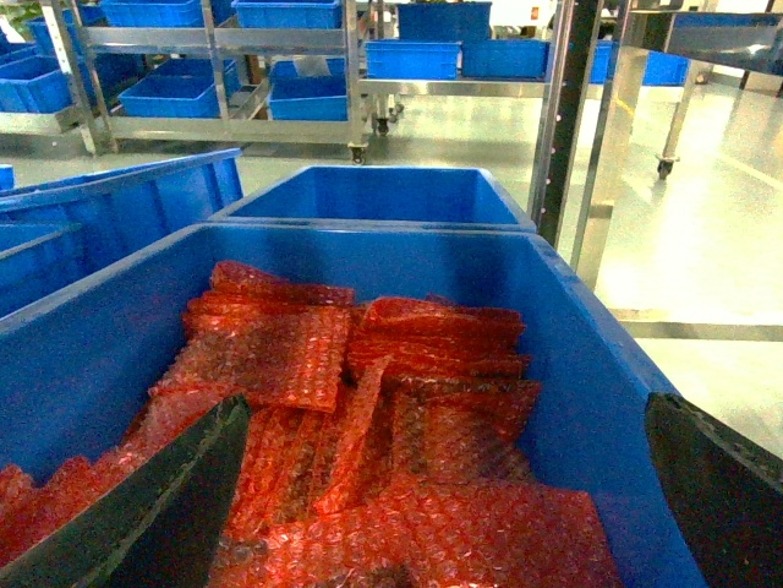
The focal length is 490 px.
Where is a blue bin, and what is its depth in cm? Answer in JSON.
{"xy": [335, 196], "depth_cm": 94.6}
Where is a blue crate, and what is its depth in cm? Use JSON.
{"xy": [126, 208], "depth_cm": 60.0}
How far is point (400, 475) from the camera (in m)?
0.298
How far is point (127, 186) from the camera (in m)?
0.603
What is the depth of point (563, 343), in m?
0.326
